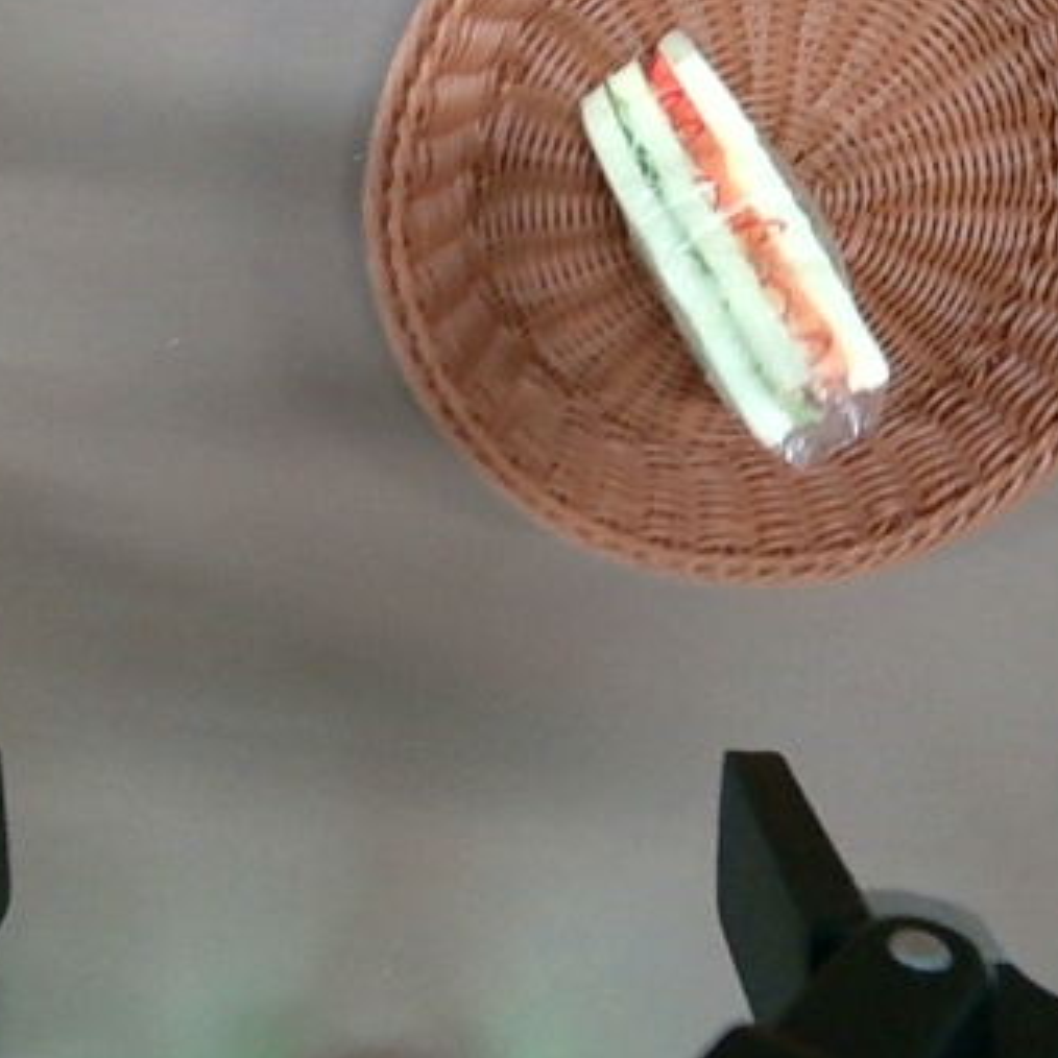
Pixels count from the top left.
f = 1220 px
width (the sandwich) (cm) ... 5
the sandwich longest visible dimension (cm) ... 15
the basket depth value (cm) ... 44
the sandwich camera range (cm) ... 40
